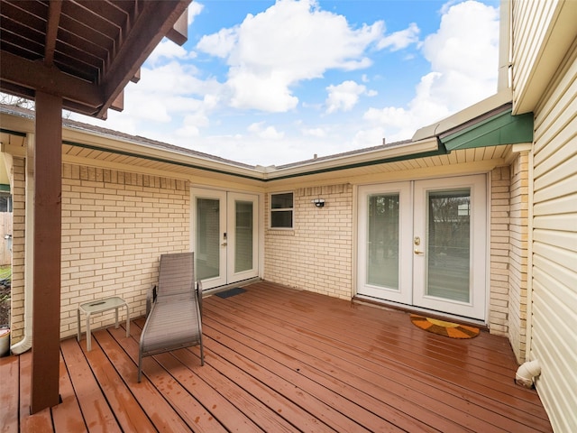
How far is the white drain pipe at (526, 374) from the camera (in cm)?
214.3
